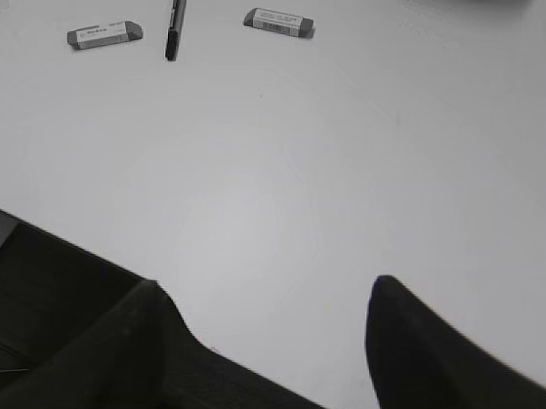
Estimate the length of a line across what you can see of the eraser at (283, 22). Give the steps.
Physical size ≈ 6.2 cm
Opposite edges: (247, 15), (312, 29)
Size in pixels = sqrt((312 - 247)^2 + (29 - 15)^2) = 66 px
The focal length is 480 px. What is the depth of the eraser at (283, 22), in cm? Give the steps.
Distance from the camera = focal length * physical size / size in pixels = 480 * 6.2 / 66 = 45.1 cm
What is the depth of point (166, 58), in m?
0.431
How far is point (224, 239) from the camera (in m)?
0.359
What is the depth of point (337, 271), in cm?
34.7
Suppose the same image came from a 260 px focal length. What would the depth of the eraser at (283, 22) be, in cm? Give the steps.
Distance from the camera = focal length * physical size / size in pixels = 260 * 6.2 / 66 = 24.4 cm
